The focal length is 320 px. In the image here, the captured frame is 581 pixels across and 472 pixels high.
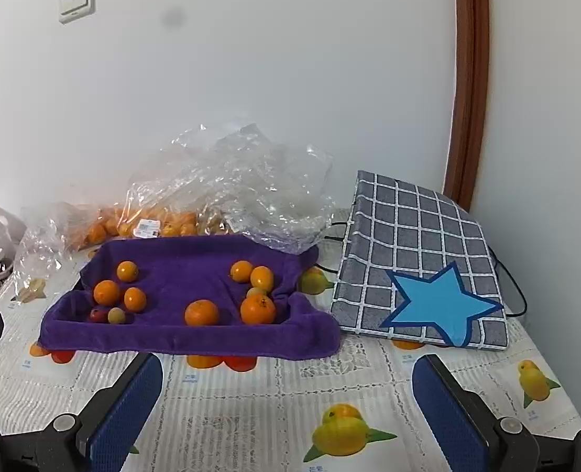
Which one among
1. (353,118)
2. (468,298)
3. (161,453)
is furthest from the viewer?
(353,118)

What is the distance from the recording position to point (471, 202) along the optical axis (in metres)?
0.651

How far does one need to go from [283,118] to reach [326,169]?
0.210m

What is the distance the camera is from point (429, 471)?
213 millimetres

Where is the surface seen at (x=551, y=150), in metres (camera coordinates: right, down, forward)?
(0.421, -0.151, 0.384)

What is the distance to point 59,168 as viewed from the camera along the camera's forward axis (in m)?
0.604

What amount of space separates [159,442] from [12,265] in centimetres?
58.0

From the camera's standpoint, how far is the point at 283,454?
0.241m

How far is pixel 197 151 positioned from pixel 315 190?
0.253 m

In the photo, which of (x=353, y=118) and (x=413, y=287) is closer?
(x=413, y=287)

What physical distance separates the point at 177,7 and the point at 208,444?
0.694 m

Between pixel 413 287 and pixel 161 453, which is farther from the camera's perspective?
pixel 413 287

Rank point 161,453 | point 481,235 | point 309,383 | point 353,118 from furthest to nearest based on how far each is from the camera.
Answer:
point 353,118
point 481,235
point 309,383
point 161,453

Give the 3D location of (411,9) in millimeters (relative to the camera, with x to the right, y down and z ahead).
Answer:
(243, -469, 506)

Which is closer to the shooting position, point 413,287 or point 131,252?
point 413,287

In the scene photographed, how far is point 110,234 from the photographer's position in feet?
1.952

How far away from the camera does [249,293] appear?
1.345ft

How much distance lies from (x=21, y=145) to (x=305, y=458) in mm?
852

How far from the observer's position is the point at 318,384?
0.313m

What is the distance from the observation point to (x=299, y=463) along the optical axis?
233mm

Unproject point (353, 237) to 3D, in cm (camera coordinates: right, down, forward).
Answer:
(9.4, 0.1, 47.8)

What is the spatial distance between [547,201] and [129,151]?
796 mm

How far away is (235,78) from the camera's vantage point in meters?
0.567
